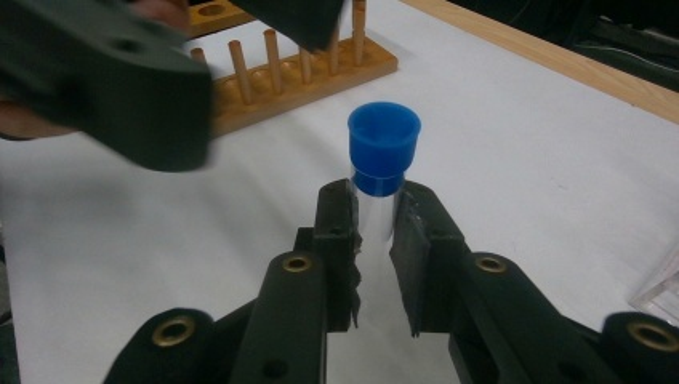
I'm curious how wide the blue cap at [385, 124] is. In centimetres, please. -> 1.2
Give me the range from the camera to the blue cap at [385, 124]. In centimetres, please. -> 6.7
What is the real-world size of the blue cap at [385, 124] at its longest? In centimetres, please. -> 1.9
